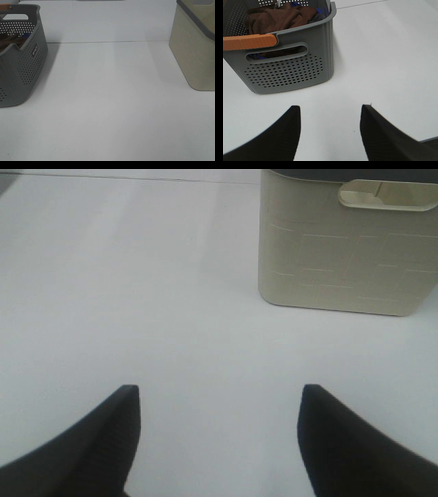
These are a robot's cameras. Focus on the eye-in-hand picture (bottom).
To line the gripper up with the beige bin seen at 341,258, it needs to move 14.6 centimeters right.
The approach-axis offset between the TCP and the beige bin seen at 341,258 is 28.8 centimeters.
